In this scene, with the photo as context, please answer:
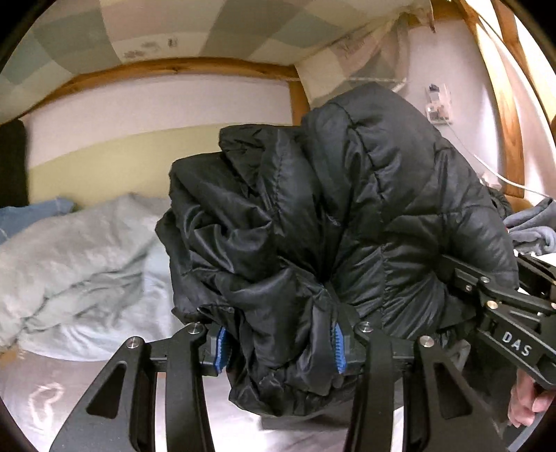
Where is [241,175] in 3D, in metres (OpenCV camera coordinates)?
(-0.016, -0.026, 0.096)

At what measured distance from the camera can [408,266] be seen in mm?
100

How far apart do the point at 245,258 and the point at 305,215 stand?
1.25 inches

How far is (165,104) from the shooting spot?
2.367 ft

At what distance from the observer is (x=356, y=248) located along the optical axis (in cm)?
10.1

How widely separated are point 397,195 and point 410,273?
0.148 ft

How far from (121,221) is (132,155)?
13.67 inches

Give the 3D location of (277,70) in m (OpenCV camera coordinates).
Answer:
(0.006, -0.837, 0.875)

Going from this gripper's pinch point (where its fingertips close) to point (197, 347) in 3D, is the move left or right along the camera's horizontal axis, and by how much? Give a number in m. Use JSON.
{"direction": "left", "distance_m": 0.028}

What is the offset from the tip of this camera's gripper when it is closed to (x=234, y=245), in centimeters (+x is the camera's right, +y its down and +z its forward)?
(-1.7, -2.9, -4.5)

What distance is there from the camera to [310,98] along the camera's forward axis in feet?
2.875

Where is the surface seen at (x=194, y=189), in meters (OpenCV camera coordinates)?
(-0.040, -0.021, 0.098)

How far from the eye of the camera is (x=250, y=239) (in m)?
0.086

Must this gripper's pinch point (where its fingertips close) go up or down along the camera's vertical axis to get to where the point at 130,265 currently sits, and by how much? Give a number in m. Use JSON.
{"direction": "down", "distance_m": 0.057}

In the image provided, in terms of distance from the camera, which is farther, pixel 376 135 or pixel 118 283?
pixel 118 283

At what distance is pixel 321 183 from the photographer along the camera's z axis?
0.095 meters

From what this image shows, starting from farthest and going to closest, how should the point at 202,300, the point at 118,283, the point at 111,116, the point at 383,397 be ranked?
the point at 111,116
the point at 118,283
the point at 202,300
the point at 383,397

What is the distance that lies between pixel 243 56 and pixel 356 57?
49.7 centimetres

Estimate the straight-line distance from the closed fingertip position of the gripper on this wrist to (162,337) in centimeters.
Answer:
34.6

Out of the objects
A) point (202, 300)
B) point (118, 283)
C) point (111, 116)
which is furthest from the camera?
point (111, 116)

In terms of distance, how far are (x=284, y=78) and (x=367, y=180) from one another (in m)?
1.150

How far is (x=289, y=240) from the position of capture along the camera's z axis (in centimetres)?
9.2

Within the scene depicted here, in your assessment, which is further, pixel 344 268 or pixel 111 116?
pixel 111 116

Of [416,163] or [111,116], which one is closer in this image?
[416,163]

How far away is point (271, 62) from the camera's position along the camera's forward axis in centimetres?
82.1

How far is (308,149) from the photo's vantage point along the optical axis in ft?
0.320

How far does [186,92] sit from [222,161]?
0.959 metres
